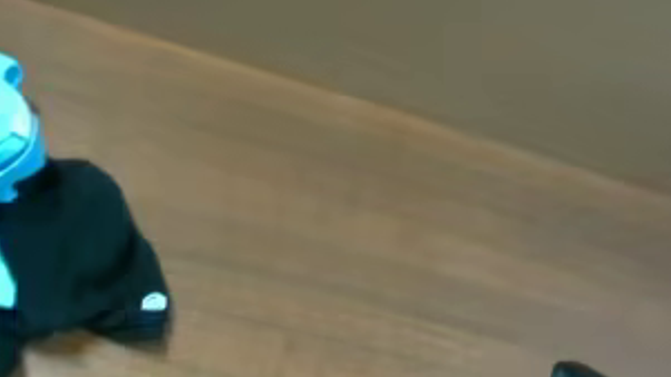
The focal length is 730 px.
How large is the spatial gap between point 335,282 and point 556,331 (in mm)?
204

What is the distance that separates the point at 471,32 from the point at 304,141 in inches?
7.27

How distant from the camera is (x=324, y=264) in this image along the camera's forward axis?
651 mm

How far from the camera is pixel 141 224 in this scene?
610mm

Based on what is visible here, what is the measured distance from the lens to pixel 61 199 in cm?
55.2

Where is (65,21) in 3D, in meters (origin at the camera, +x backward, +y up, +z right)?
(-0.703, 0.172, -0.277)

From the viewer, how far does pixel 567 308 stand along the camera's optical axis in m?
0.715

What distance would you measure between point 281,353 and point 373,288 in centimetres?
10.7

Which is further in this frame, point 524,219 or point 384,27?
point 524,219

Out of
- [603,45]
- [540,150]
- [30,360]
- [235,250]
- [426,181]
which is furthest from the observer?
[540,150]

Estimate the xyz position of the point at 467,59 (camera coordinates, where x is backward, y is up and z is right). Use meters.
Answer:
(-0.718, 0.124, 0.121)

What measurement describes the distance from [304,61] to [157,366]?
0.345 m

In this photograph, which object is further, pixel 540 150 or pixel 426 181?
pixel 540 150

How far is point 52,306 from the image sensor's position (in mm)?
505

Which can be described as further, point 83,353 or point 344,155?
point 344,155

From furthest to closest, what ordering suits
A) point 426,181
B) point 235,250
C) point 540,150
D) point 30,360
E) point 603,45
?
point 540,150, point 426,181, point 603,45, point 235,250, point 30,360

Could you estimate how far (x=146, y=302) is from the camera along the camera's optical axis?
554 millimetres

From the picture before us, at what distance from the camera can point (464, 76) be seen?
29.07 inches

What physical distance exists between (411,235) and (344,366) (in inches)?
5.98

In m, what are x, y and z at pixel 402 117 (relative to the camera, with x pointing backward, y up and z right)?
(-0.780, 0.075, 0.066)

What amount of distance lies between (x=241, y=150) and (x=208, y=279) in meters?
0.142

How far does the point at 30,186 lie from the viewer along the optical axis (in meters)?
0.543

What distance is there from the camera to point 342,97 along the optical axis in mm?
769
